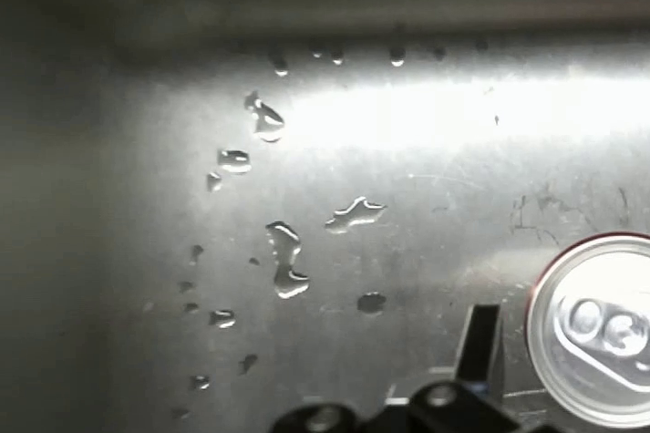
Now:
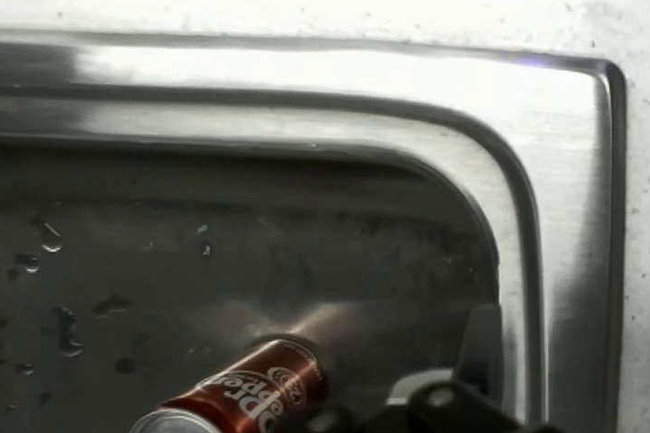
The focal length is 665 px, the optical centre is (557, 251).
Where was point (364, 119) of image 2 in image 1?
out of view
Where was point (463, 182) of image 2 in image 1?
out of view
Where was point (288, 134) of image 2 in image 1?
out of view
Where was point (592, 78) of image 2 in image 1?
out of view
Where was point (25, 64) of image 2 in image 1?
out of view
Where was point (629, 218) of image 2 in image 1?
out of view
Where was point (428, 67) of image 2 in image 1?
out of view
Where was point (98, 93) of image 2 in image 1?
out of view
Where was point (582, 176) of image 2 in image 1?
out of view
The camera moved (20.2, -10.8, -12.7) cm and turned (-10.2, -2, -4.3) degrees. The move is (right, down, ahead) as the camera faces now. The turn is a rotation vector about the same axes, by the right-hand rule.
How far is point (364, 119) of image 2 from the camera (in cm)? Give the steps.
Match in image 1: out of view, so can't triangulate
Estimated depth ~ 26.1 cm
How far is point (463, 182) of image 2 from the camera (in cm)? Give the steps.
Match in image 1: out of view, so can't triangulate
Estimated depth ~ 26.3 cm
